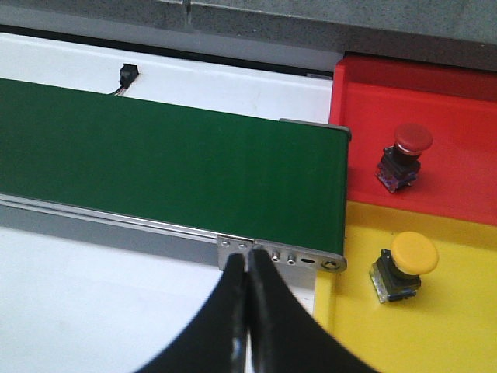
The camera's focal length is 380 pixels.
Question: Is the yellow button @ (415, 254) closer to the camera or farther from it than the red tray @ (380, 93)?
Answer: Closer

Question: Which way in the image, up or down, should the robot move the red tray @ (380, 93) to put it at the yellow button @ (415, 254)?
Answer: Down

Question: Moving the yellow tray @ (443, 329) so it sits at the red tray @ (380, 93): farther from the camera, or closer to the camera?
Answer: Farther

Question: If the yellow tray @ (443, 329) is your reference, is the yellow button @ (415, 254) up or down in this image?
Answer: Up

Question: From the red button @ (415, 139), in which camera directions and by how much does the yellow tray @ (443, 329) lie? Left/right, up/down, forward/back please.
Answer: Right 8 mm, down 178 mm, back 40 mm

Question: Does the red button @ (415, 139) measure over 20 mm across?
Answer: Yes

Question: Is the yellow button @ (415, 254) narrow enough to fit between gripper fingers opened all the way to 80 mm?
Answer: Yes

